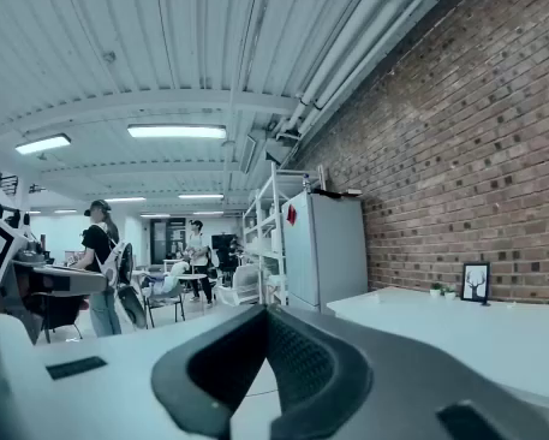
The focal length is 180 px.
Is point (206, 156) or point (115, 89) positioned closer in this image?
point (115, 89)

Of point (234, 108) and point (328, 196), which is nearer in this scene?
point (328, 196)

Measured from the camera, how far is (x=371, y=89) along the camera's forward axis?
4.283ft

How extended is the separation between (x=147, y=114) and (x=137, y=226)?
3102 mm

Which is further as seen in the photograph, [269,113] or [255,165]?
[255,165]

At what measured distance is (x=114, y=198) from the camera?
3.658 meters

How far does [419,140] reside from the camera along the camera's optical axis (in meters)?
0.988

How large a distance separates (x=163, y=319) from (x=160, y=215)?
262.7cm

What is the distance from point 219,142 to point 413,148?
9.350 feet

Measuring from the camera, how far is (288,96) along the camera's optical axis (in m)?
2.046

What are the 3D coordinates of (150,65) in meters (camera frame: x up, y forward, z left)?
(1.597, 1.295, 1.254)

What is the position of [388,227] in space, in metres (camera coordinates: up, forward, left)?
(-0.062, 1.307, -0.892)

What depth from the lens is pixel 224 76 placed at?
64.48 inches

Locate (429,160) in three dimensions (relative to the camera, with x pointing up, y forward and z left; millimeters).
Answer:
(376, 948, -997)

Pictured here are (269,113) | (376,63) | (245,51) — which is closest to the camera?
(376,63)

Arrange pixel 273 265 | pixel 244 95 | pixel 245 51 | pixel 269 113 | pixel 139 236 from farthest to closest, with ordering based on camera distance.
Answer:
pixel 139 236
pixel 273 265
pixel 269 113
pixel 244 95
pixel 245 51

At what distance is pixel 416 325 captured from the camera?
63.7 cm

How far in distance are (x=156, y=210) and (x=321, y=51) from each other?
15.045ft

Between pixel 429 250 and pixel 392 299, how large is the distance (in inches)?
15.62

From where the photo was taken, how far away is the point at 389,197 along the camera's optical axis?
1289mm

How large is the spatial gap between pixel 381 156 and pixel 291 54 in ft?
4.353

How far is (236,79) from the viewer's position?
1.503m

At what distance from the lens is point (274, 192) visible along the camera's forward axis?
185.9 cm
